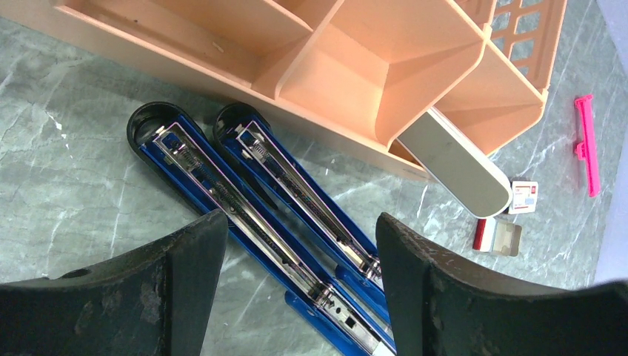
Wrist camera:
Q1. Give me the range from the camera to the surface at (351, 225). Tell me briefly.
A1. 208 mm from the camera.

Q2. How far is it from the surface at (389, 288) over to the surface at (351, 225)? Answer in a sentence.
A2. I get 87 mm.

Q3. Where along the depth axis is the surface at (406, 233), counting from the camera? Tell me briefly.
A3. Looks like 113 mm.

